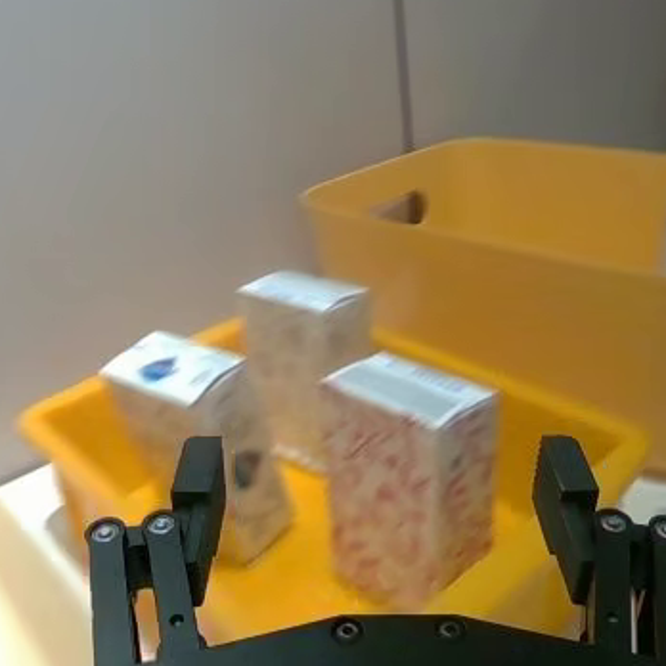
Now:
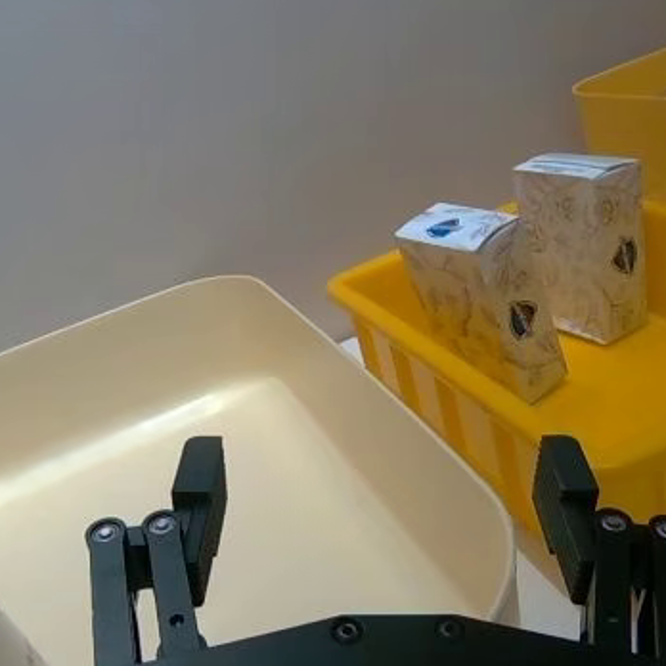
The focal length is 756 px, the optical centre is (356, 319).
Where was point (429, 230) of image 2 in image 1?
[142, 370]
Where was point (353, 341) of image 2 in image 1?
[52, 468]
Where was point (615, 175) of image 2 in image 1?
[344, 307]
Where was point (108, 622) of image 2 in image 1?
on the gripper
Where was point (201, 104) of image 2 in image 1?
out of view
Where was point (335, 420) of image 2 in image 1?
[18, 600]
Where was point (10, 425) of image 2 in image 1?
out of view
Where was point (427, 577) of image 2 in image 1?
out of view
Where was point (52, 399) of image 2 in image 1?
out of view
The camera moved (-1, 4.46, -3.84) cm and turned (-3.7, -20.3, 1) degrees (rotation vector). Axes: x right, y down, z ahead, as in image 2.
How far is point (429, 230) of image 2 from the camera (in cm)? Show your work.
In image 1: (142, 370)
Lens distortion: small
With the camera's turn undone = (142, 370) rotated by (3.7, 20.3, -1) degrees = (416, 321)
Shift in y = 321 − 230 = 91 px
Pixels from centre = 321 − 319 = 2 px
Depth = (focal length × move down − pixels from centre × move ahead) / shift = (756 × 4.46 − 2 × (-3.84)) / 91 = (3371.76 − (-7.68)) / 91 = 3379.44 / 91 = 37.1 cm
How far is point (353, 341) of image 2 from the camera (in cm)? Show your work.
In image 1: (52, 468)
Lens distortion: small
With the camera's turn undone = (52, 468) rotated by (3.7, 20.3, -1) degrees = (338, 411)
Shift in y = 411 − 341 = 70 px
Pixels from centre = 411 − 319 = 92 px
Depth = (focal length × move down − pixels from centre × move ahead) / shift = (756 × 4.46 − 92 × (-3.84)) / 70 = (3371.76 − (-353.28)) / 70 = 3725.04 / 70 = 53.2 cm
